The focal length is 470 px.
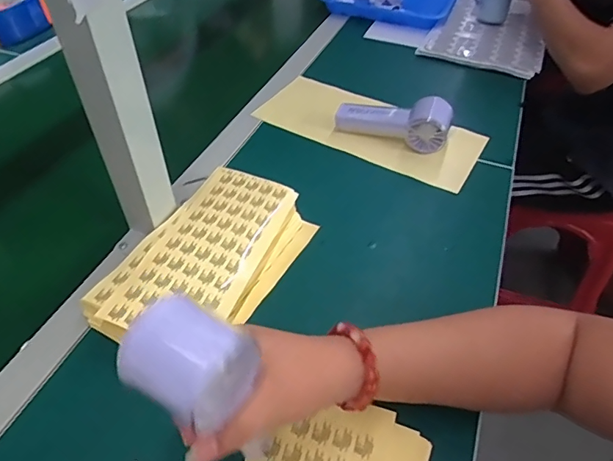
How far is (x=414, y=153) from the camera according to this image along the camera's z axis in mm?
636

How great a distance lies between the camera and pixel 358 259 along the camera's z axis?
0.519m

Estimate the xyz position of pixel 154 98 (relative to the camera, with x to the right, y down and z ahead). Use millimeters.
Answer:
(-811, -707, 2484)

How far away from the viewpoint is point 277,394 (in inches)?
12.02

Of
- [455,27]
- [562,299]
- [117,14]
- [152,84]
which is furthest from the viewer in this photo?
[152,84]

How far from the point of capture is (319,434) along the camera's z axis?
374mm

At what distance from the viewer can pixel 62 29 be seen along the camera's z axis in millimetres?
352

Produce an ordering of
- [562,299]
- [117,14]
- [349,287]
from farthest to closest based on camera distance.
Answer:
[562,299]
[349,287]
[117,14]

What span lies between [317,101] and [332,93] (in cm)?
3.3

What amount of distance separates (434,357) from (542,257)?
123.1 cm

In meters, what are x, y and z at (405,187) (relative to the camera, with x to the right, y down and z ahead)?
(0.124, -0.054, 0.586)

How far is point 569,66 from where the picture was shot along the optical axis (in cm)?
71.5

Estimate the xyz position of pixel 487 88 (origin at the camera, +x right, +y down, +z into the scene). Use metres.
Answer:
(0.312, -0.246, 0.806)

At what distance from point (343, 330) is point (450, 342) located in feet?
0.263

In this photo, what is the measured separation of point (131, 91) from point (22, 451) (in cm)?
29.7

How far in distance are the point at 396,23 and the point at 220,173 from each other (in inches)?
21.80

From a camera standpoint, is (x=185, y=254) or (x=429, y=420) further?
(x=185, y=254)

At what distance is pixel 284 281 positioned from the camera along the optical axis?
1.648 ft

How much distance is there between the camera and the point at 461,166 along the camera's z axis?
65.8 centimetres

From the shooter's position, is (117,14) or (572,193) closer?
(117,14)

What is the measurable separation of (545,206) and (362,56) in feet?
1.583

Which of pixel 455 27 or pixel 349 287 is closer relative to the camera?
pixel 349 287

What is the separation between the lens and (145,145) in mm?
440
